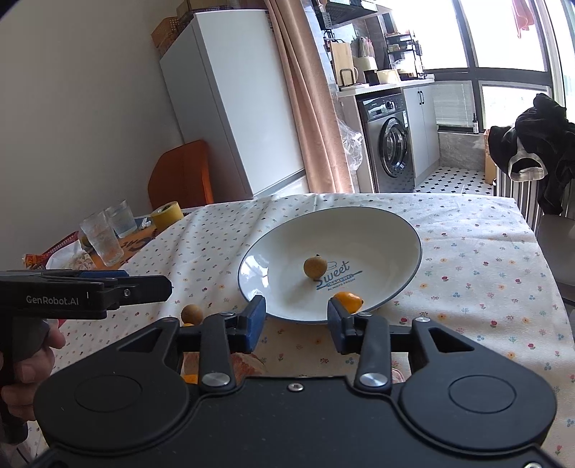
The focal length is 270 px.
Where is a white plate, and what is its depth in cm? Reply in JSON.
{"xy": [370, 249], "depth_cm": 32.4}
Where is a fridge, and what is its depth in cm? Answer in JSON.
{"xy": [222, 70], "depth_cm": 90.7}
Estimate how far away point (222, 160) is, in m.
1.160
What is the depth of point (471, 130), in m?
2.061
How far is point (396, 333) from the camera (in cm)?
8.6
